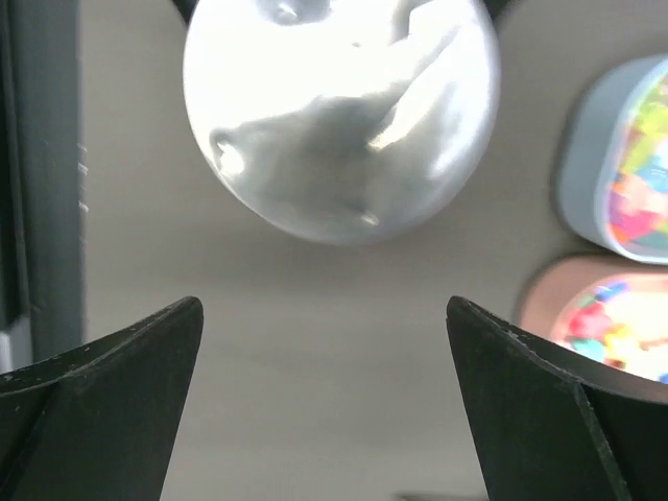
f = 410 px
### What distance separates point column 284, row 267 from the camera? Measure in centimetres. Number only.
24

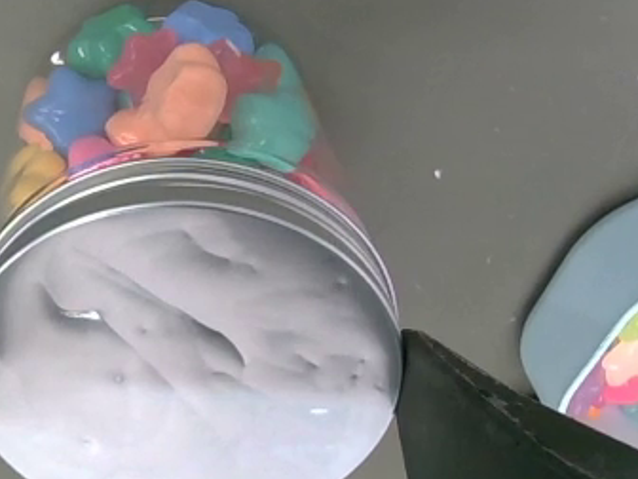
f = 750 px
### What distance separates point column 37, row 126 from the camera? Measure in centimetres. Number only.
18

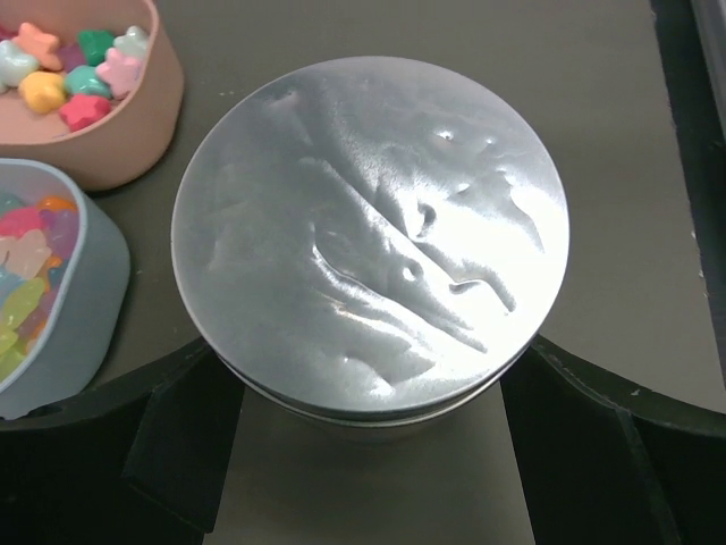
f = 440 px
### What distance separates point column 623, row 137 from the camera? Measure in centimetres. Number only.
23

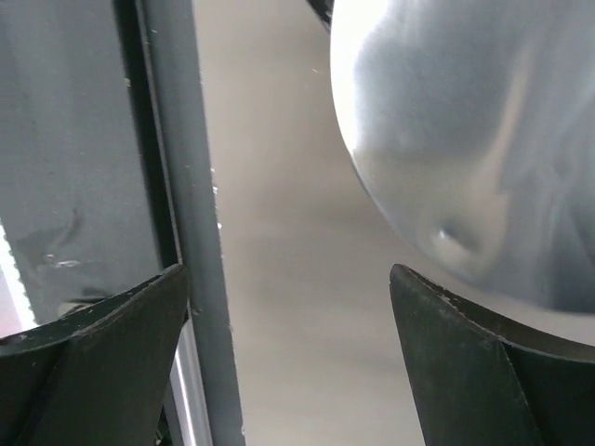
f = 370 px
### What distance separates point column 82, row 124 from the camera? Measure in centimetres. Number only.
20

